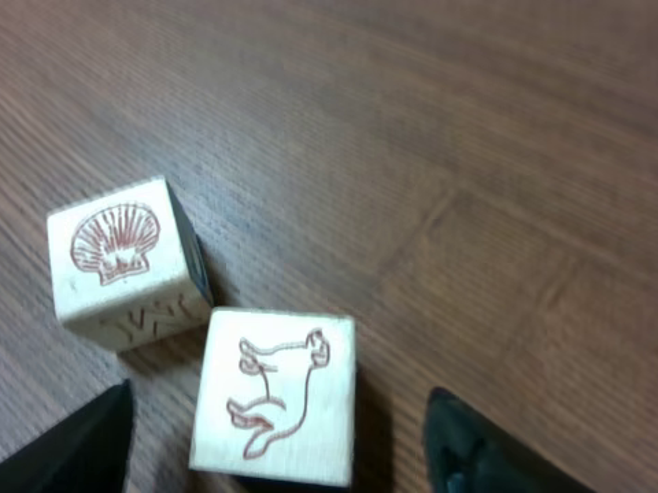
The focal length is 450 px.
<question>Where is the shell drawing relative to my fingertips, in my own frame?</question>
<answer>0.037 m to the left, then 0.031 m up, then 0.023 m forward</answer>
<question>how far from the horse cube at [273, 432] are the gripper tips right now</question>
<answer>0.014 m</answer>
